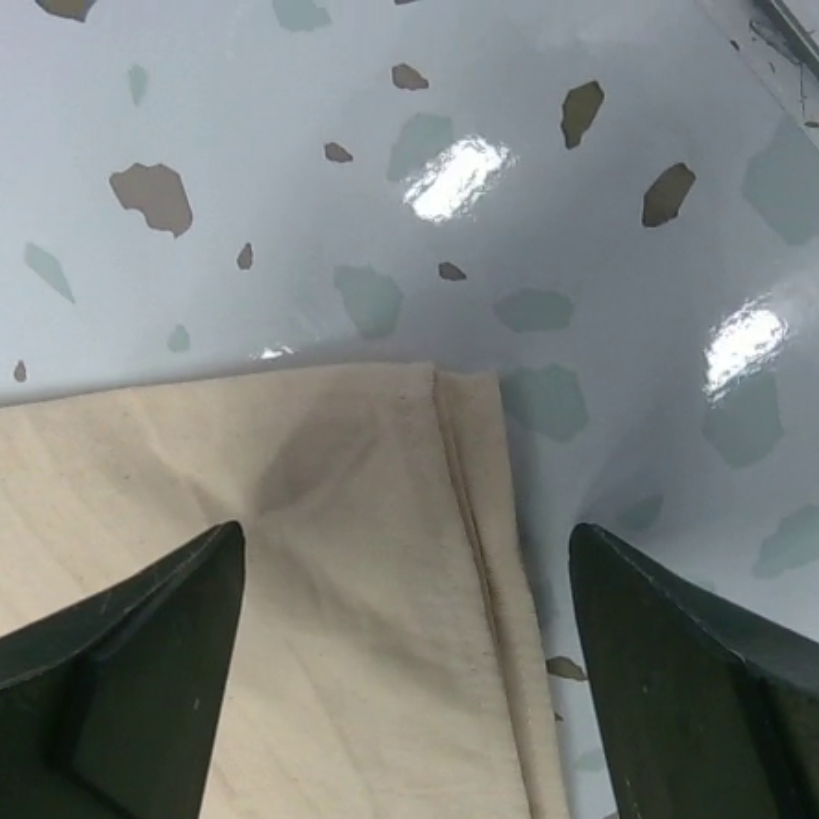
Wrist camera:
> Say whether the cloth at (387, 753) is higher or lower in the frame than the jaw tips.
lower
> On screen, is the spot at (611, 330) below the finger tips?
no
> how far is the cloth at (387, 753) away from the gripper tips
6.9 cm
